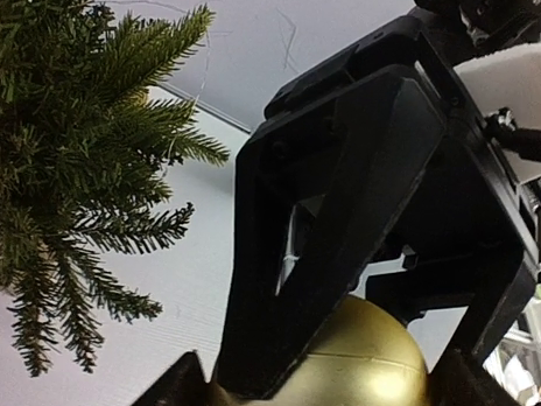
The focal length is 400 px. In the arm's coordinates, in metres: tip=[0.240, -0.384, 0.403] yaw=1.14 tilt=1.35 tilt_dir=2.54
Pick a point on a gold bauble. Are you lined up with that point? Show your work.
Gold bauble: at (317, 392)
Spot straight below the gripper: (328, 374)
Offset right in the image ≈ -0.016 m
Offset up in the image ≈ -0.012 m
Image right, in the arm's axes = (cos(yaw), sin(yaw)) = (cos(1.14), sin(1.14)) = (0.418, 0.909)
Image up, in the arm's axes = (-sin(yaw), cos(yaw)) = (-0.909, 0.418)
Move = offset right × image right + offset up × image up = -0.016 × (0.418, 0.909) + (-0.012) × (-0.909, 0.418) = (0.004, -0.020) m
Target = tip + move = (0.240, -0.384) + (0.004, -0.020) = (0.244, -0.404) m
Length of the move = √(0.004² + (-0.020)²) = 0.02040 m
Lined up (within 0.02 m)? 0.02040 ≥ 0.02, so no
